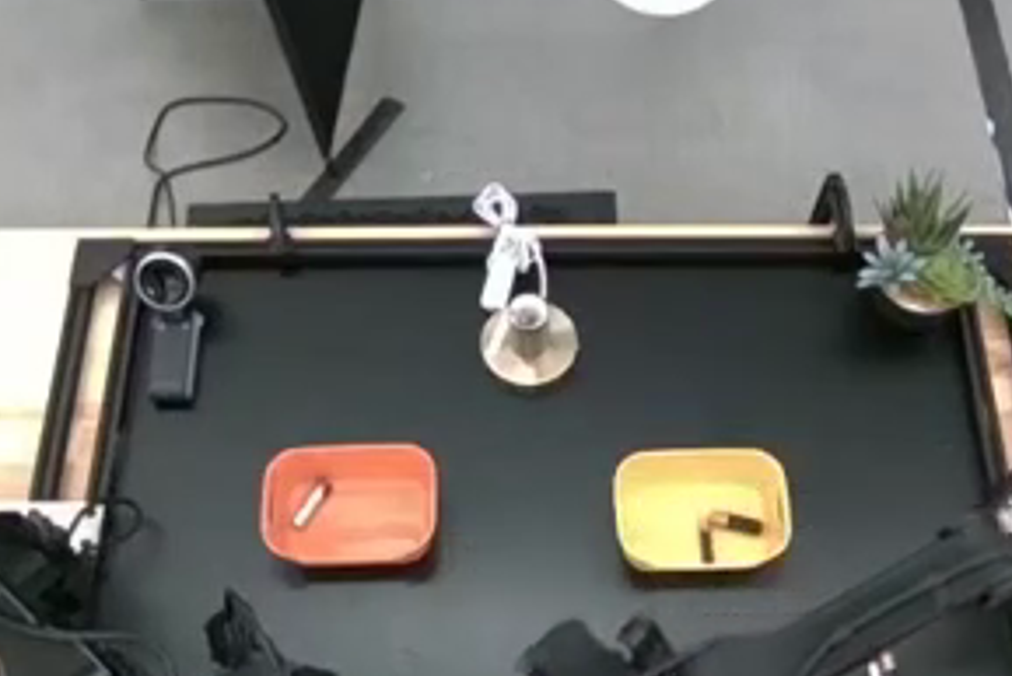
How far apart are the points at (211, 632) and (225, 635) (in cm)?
2.5
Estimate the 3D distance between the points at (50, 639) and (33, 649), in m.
0.012
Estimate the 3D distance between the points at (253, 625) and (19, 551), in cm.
19.7
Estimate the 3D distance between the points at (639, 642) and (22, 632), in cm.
44.0
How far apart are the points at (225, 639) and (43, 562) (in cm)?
16.4
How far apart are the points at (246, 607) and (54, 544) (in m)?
0.179
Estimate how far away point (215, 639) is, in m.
0.893
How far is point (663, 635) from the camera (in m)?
0.881
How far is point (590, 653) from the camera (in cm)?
81.3
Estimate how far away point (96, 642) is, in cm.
76.5
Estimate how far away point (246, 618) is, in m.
0.882
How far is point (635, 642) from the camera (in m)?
0.866
